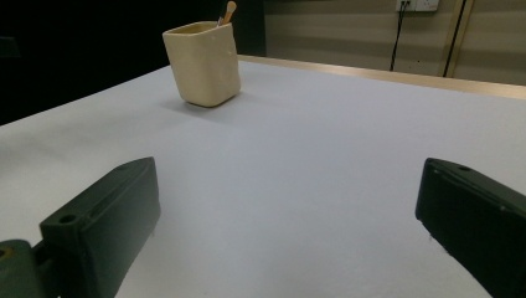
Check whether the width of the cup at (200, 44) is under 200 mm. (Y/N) Y
